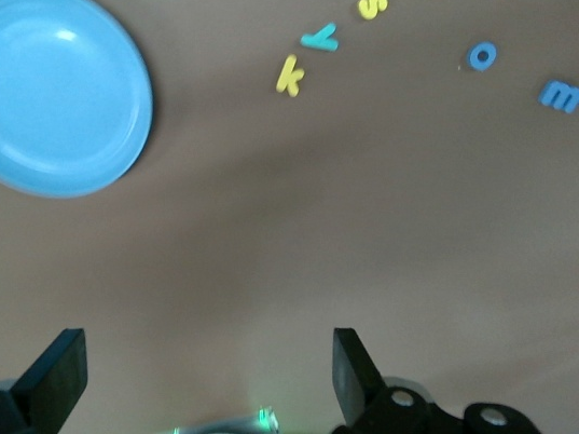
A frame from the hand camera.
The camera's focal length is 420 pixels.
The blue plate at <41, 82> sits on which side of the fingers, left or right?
Confirmed: left.

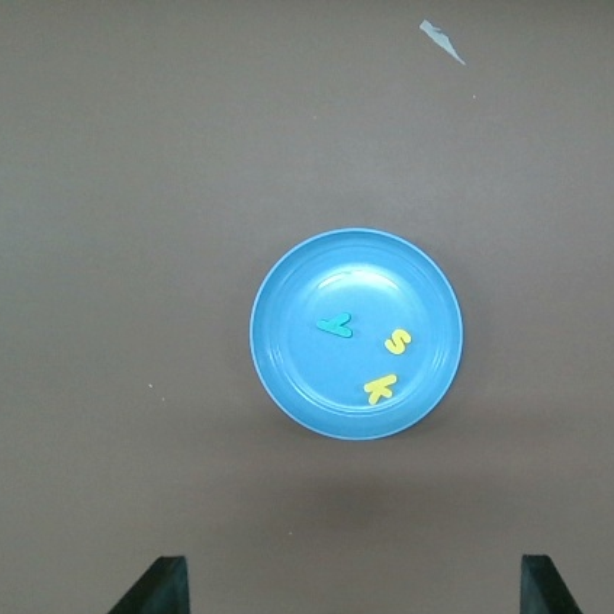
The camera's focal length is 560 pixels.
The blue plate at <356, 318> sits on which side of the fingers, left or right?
Confirmed: left.

